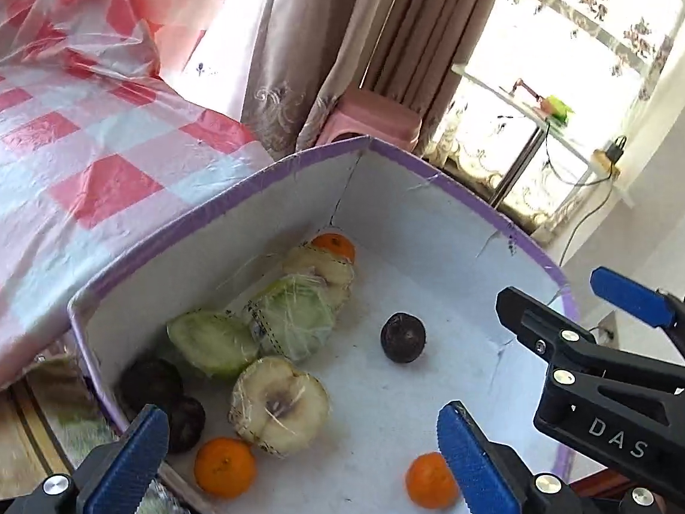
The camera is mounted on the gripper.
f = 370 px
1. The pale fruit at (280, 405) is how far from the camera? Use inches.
The camera is 9.0 inches from the pale fruit at (280, 405).
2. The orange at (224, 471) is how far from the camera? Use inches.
The camera is 7.7 inches from the orange at (224, 471).
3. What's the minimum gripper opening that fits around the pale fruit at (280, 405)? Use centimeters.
The pale fruit at (280, 405): about 6.2 centimeters.
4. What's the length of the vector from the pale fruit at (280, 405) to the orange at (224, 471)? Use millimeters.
Roughly 56 millimeters in a straight line.
